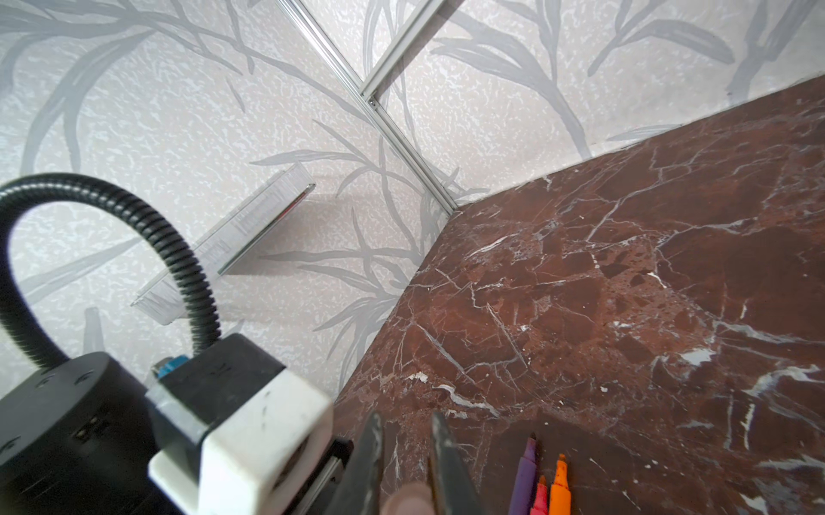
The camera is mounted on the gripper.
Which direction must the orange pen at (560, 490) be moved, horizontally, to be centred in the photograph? left
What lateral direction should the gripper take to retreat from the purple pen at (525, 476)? left
